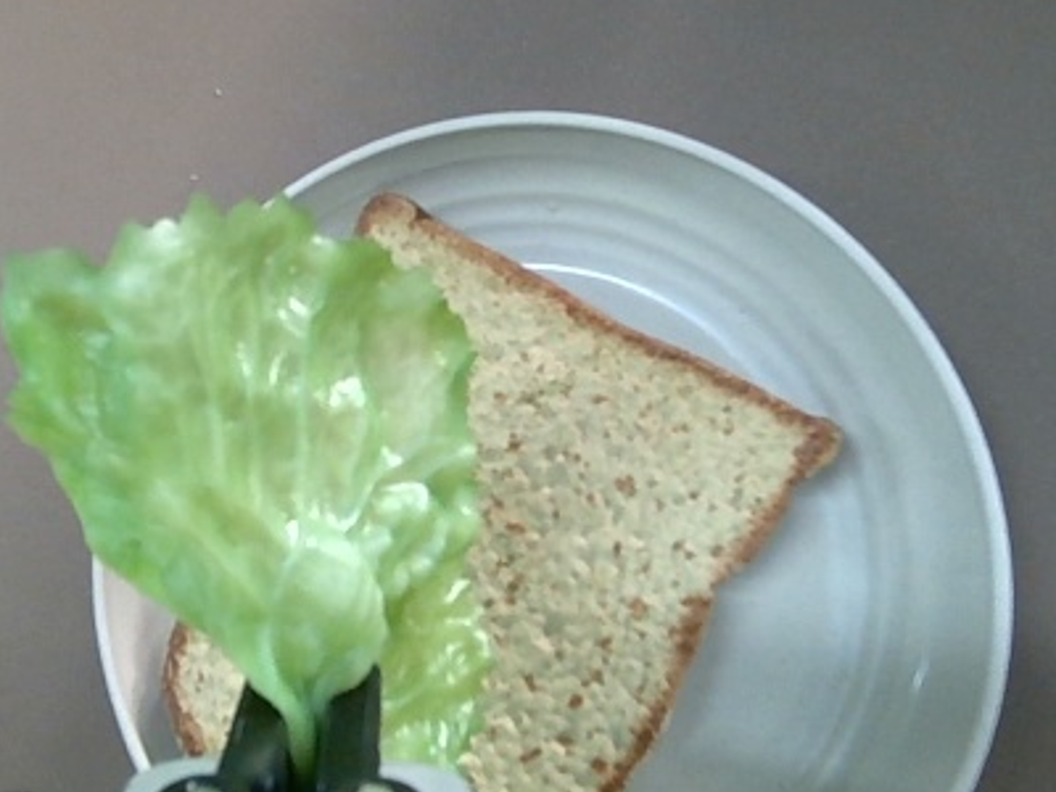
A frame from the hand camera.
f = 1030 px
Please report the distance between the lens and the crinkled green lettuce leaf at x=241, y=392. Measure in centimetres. Somewhere near 14.7 centimetres.
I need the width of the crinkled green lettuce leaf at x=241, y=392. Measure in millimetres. About 60 millimetres, judging by the image.
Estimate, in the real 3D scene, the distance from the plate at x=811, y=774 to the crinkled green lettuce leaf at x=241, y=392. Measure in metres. Roughly 0.148 metres in a straight line.
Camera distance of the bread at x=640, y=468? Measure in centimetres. It's 21.7 centimetres away.
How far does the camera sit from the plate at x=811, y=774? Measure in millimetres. Roughly 207 millimetres.
